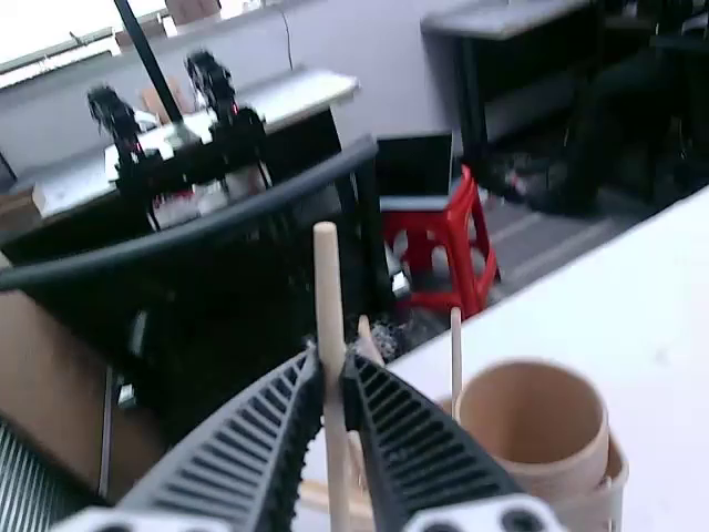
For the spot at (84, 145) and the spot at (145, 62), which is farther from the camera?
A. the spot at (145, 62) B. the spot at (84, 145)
B
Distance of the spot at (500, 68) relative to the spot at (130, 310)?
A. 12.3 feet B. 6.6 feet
B
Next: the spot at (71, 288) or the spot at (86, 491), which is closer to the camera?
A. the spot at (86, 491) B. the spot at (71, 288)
B
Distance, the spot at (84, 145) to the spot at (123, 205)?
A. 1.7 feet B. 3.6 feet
A
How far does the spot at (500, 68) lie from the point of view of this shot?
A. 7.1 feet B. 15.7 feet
A
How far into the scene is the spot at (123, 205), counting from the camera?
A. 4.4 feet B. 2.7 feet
A
